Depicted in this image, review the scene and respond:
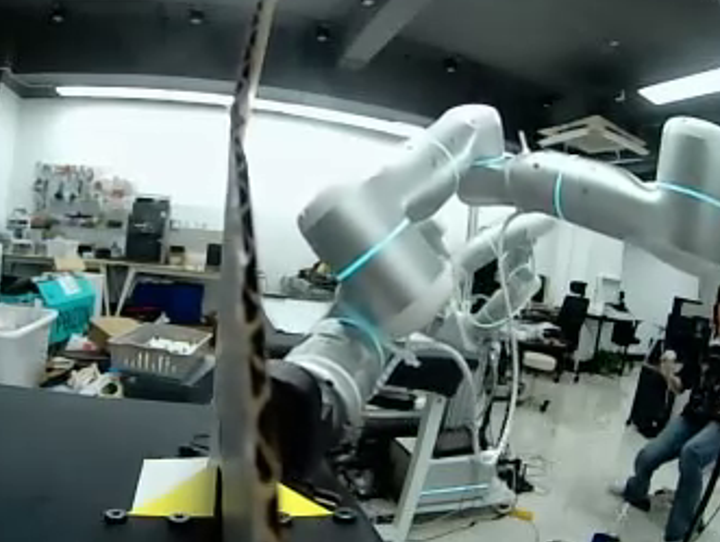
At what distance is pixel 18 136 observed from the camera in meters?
3.926

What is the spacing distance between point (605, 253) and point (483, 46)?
3418 mm

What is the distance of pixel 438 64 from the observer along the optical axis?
4.937 m

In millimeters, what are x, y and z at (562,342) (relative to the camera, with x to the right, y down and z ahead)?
(1144, 363, 2362)

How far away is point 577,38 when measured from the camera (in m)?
3.679

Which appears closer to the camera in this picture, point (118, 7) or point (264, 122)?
point (118, 7)

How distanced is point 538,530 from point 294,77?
438.8 cm

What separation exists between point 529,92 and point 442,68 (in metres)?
1.215

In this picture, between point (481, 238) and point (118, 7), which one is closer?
point (481, 238)

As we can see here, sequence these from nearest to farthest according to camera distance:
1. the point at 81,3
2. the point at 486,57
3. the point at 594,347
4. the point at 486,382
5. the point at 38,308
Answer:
the point at 38,308
the point at 486,382
the point at 81,3
the point at 486,57
the point at 594,347

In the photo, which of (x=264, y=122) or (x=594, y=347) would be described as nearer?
(x=264, y=122)

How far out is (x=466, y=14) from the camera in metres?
3.744

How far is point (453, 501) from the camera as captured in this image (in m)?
1.720

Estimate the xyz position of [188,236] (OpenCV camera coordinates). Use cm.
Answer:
(-170.9, -36.7, 438.1)

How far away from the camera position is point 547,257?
5.781 m

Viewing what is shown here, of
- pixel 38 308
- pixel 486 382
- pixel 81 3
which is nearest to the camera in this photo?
pixel 38 308

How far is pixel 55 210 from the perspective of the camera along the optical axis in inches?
160.91

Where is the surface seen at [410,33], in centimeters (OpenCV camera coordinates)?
(64.8, -241.7, 430.7)

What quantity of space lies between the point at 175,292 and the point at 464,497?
125.37 inches

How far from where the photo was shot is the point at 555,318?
524.6cm

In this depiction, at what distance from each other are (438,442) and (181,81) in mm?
4099

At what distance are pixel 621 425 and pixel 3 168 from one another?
6.506 meters

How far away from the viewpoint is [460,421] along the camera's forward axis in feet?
6.495
